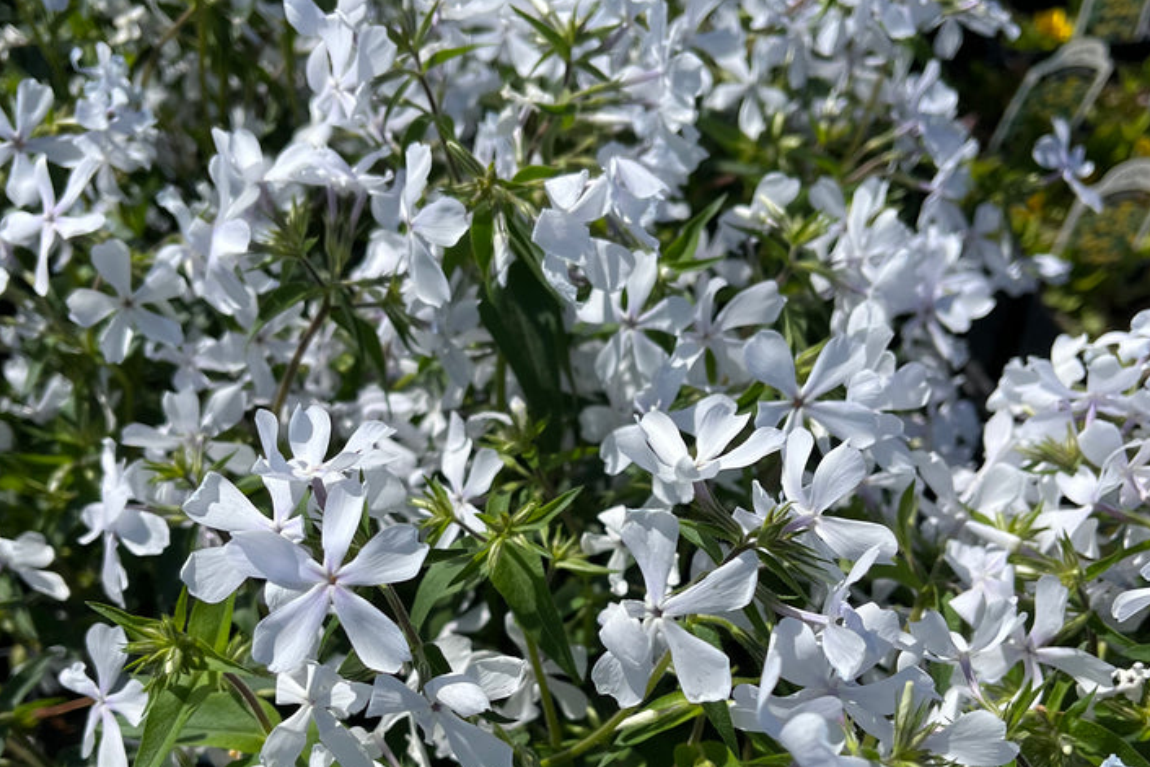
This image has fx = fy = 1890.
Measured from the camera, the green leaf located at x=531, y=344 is 427 mm away.
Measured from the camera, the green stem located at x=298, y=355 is 431 mm away.
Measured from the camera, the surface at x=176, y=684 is 369 mm away.
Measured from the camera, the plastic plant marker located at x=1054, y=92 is 755 mm away.
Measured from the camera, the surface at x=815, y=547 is 357 mm away.
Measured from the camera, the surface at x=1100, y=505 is 411 mm away.
